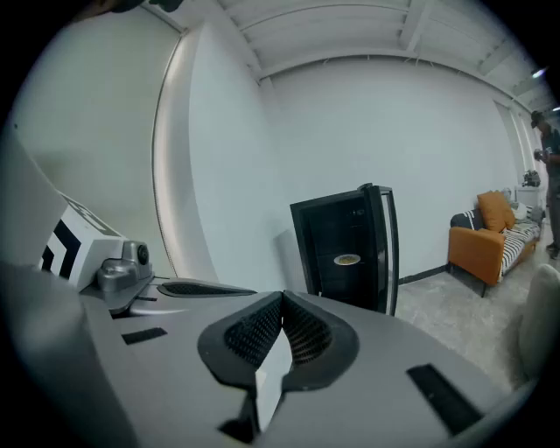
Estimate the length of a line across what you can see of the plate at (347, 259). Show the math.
Real size ≈ 15.8 cm
Edge pixels: (333, 259), (360, 259)
Apparent size = 360 - 333 = 27 px
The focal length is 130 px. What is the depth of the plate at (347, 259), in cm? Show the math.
Depth = focal length × real size / apparent size = 130 × 15.8 / 27 = 76.1 cm
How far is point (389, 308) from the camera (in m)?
0.763
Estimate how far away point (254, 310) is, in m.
0.074
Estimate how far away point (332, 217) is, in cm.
89.4
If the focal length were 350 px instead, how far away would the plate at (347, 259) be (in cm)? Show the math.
Depth = focal length × real size / apparent size = 350 × 15.8 / 27 = 204.8 cm
